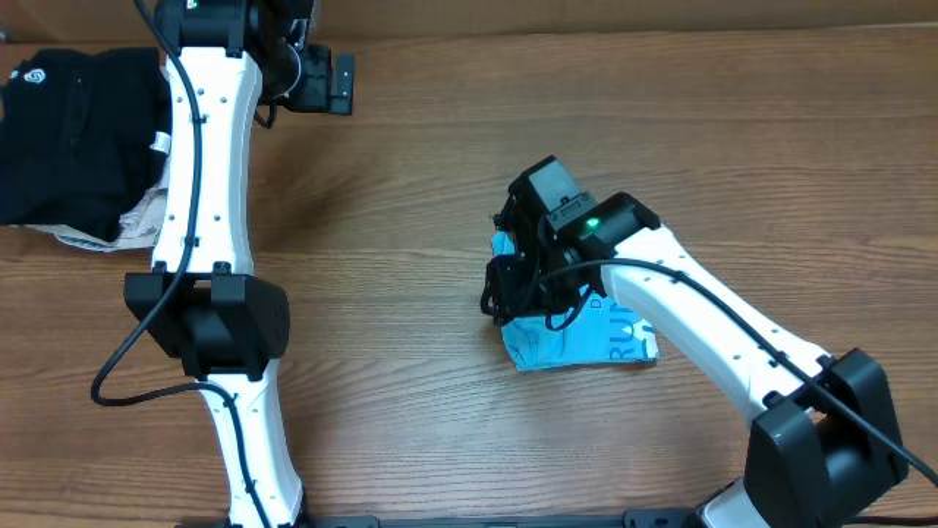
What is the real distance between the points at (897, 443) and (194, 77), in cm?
57.2
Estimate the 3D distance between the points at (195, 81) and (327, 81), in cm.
20.2
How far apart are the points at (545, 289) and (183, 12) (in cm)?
41.6
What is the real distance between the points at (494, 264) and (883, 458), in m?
0.397
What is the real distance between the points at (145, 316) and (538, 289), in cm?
37.6
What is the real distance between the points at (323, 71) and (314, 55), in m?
0.020
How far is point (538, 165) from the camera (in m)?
0.643
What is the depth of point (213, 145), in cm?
51.2
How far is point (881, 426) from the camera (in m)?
0.441
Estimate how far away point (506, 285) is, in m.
0.719
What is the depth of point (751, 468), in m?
0.471
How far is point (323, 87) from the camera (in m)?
0.704
